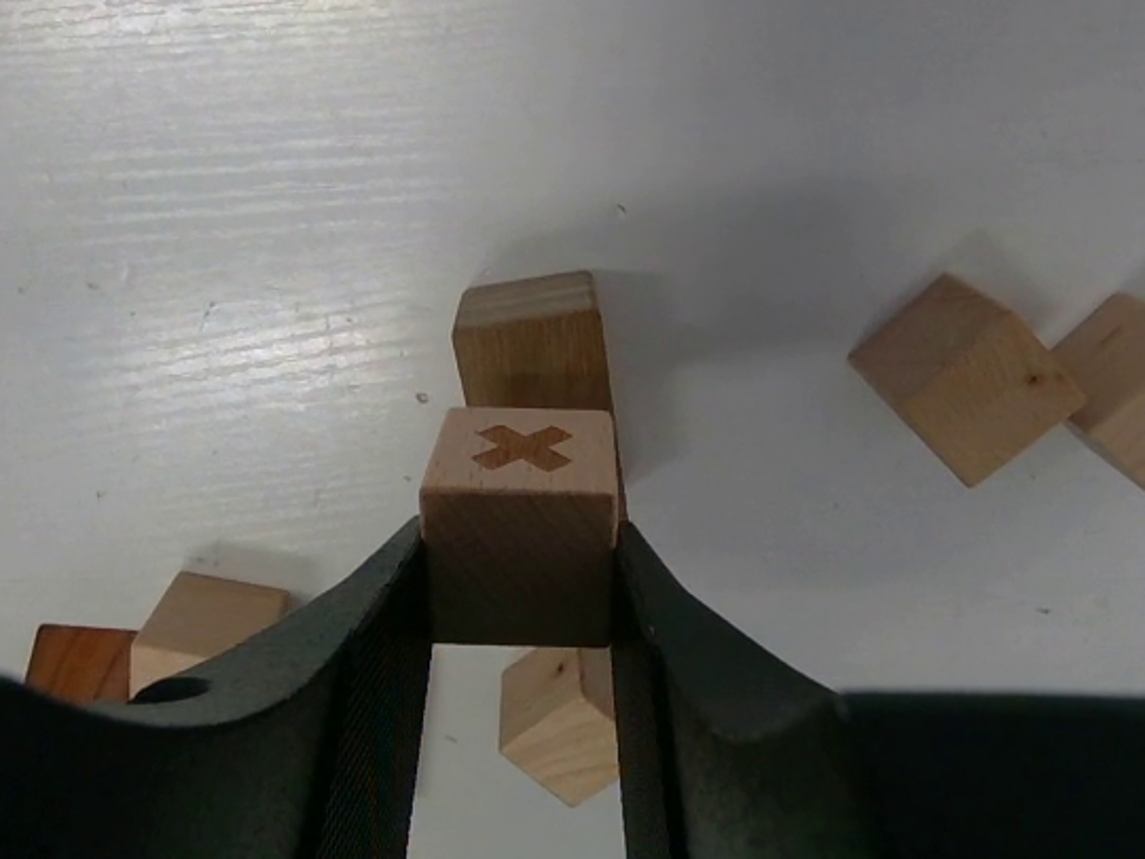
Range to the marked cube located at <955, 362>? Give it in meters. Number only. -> 0.168
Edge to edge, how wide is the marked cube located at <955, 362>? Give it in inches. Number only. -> 1.6
